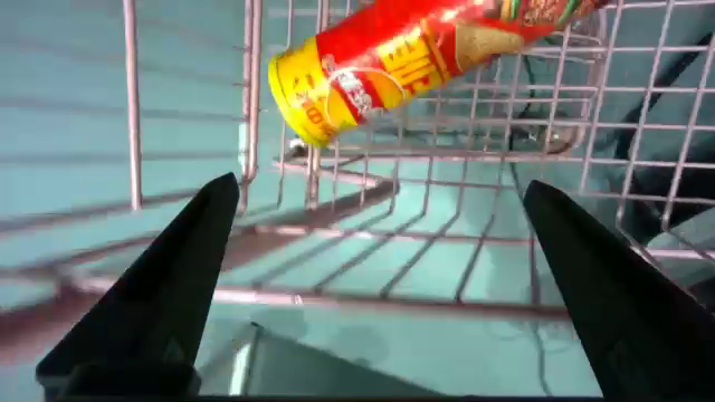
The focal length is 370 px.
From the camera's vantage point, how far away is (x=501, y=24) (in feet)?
0.631

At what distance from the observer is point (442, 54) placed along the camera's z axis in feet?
0.674

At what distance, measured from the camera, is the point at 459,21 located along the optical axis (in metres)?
0.193

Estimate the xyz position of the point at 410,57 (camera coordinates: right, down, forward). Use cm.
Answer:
(3.2, -8.5, 20.7)

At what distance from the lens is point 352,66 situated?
21.4 cm

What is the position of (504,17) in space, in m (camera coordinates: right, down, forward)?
(0.079, -0.099, 0.189)

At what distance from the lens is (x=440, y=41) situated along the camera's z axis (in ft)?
0.659

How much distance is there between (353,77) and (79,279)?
0.559ft

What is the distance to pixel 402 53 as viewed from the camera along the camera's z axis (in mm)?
206

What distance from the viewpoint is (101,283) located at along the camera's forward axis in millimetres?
155

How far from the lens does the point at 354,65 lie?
21.4cm

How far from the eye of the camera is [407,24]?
199 mm

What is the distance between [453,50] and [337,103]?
73 millimetres

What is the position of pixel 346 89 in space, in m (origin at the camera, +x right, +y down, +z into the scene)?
(-0.004, -0.071, 0.222)
